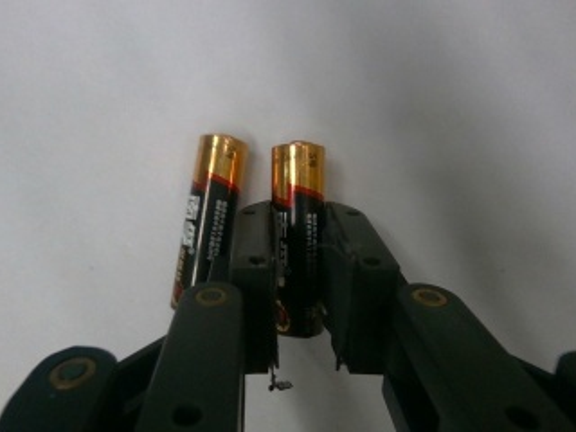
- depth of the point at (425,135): 12.3 centimeters.
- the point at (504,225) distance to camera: 12.3 centimeters.
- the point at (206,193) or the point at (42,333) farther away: The point at (42,333).
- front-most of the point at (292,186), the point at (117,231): The point at (292,186).
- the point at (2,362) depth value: 11.4 centimeters.
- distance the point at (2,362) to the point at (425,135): 14.9 centimeters.
